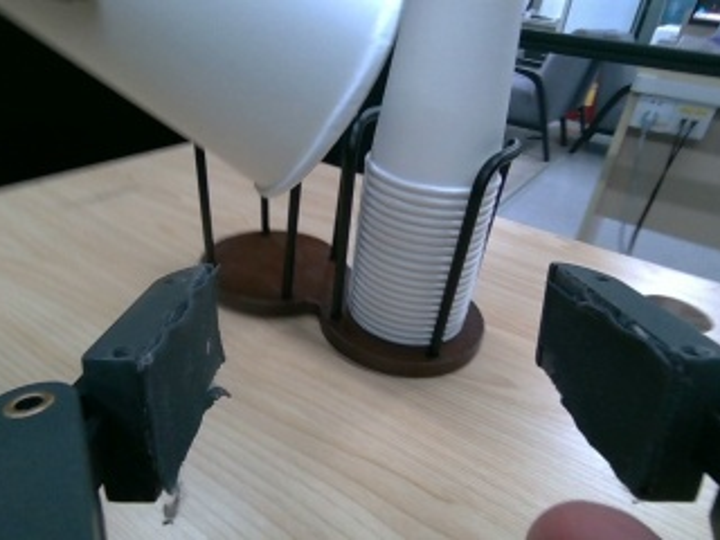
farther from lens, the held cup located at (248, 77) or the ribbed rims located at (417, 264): the ribbed rims
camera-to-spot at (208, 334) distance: 88 mm
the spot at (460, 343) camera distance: 299 mm
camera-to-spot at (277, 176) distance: 139 mm
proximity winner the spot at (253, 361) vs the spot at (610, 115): the spot at (253, 361)
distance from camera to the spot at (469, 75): 223 mm
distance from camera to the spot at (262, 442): 231 mm
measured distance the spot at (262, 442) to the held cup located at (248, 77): 172 mm
